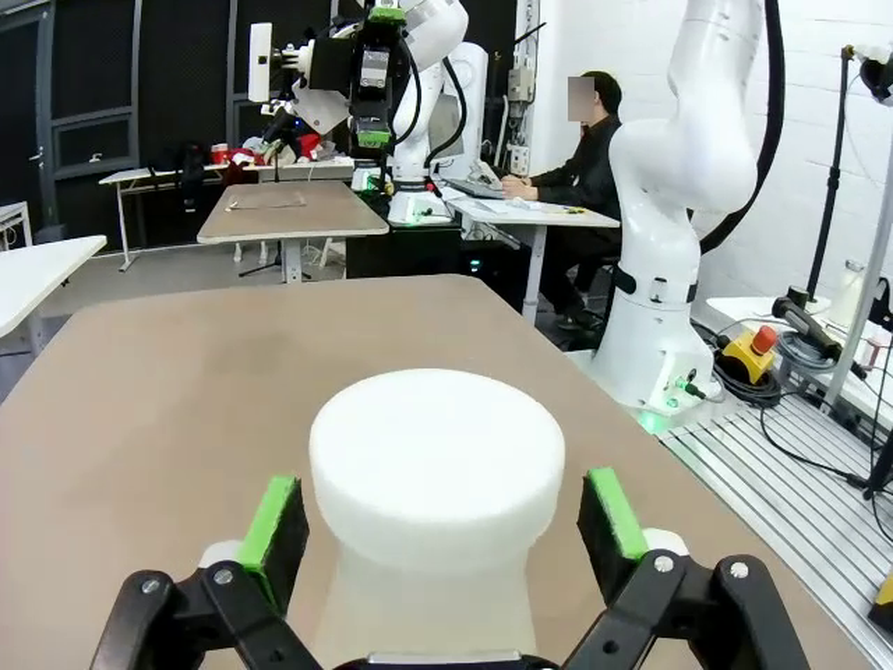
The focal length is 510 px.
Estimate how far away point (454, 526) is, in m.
0.078
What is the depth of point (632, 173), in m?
0.607
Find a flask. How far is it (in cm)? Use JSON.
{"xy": [436, 518], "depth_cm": 7.8}
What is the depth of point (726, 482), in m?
0.545
